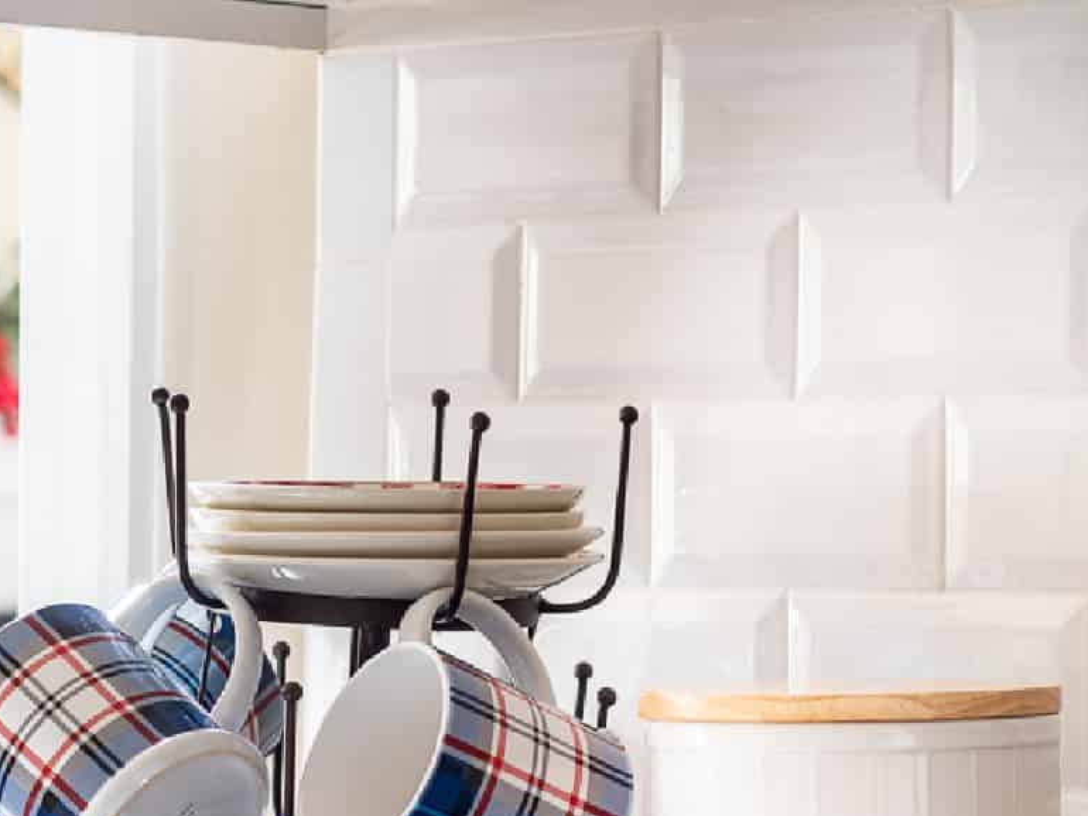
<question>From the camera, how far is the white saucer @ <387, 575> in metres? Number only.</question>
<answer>1.84</answer>
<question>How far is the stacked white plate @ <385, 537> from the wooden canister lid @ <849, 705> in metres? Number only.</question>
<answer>0.25</answer>
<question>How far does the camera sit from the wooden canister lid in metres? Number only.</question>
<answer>1.66</answer>
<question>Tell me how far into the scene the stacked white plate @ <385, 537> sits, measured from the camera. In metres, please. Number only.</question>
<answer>1.84</answer>
